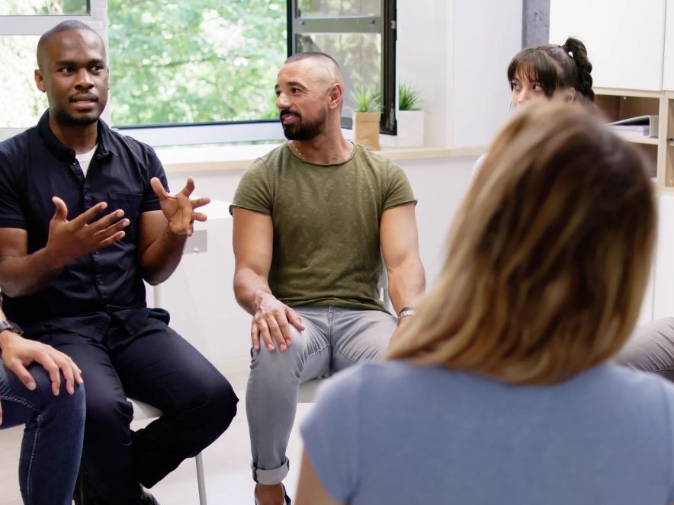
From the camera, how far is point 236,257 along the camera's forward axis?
3107mm

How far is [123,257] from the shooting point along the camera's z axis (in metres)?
3.03

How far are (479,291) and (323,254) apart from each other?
1924mm

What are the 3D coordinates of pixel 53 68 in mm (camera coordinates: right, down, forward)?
(-654, -427, 2981)

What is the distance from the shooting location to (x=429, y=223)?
4.98 meters

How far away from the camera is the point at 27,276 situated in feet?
9.24

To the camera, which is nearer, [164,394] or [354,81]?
[164,394]

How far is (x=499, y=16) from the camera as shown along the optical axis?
4928 mm

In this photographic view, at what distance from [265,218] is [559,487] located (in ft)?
6.52

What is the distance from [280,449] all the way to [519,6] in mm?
2646

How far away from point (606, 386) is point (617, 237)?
0.15 meters

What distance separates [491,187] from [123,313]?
1863 mm

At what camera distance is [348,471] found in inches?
48.7

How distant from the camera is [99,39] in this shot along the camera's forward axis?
3.07 m

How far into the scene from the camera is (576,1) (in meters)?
4.51

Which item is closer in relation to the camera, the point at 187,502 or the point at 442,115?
the point at 187,502

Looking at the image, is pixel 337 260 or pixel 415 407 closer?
pixel 415 407

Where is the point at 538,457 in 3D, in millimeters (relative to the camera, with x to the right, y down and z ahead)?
(195, 198, 1209)

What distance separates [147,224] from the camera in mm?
3083

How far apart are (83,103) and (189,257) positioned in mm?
1486

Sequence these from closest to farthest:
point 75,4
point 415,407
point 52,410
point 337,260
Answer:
point 415,407
point 52,410
point 337,260
point 75,4

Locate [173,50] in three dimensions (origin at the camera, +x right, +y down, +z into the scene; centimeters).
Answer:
(-67, -84, 532)

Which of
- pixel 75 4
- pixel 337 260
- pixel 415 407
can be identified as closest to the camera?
pixel 415 407
